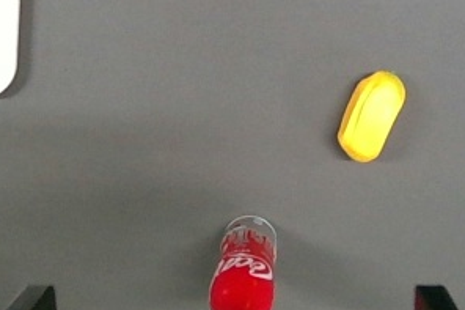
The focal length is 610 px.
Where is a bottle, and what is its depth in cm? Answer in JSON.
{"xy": [244, 277], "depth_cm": 47.8}
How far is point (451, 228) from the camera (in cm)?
58.6
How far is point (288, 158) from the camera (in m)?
0.58
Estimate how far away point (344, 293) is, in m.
0.60
